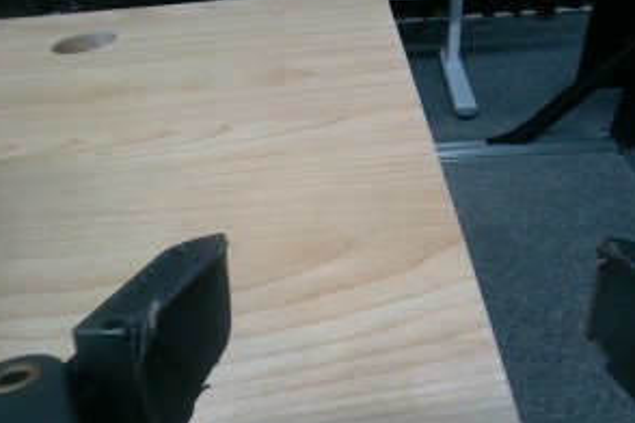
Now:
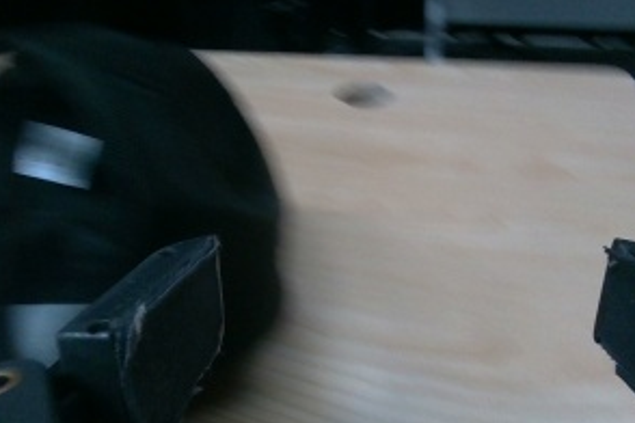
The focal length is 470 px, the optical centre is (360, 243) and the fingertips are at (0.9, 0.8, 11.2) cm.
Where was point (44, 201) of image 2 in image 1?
out of view
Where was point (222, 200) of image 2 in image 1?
out of view
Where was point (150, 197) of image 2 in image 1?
out of view
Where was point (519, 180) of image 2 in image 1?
[253, 87]
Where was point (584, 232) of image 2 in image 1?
[321, 119]
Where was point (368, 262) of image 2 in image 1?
[52, 202]
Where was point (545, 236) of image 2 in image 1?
[278, 132]
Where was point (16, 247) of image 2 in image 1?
out of view
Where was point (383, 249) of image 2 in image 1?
[76, 184]
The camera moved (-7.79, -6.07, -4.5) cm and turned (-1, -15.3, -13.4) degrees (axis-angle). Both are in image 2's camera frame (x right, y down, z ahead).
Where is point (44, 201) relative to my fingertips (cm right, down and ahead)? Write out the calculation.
Match in image 1: out of view, so can't triangulate
Depth by eye ≈ 16.0 cm
Right of the camera = (x - centre x) × depth / focal length = (44 - 360) × 16.0 / 470 = -10.8 cm
Down from the camera = (y - centre y) × depth / focal length = (201 - 243) × 16.0 / 470 = -1.4 cm
From the fingertips = (right, down, depth) - fingertips = (-10.8, -1.4, 16.0) - (0.9, 0.8, 11.2) = (-11.7, -2.2, 4.8) cm
Between the fingers? no
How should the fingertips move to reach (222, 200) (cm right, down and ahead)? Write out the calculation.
Match in image 1: out of view, so can't triangulate
Depth by eye ≈ 17.5 cm
Right of the camera = (x - centre x) × depth / focal length = (222 - 360) × 17.5 / 470 = -5.1 cm
Down from the camera = (y - centre y) × depth / focal length = (200 - 243) × 17.5 / 470 = -1.6 cm
From the fingertips = (right, down, depth) - fingertips = (-5.1, -1.6, 17.5) - (0.9, 0.8, 11.2) = (-6.0, -2.4, 6.3) cm
Between the fingers? no
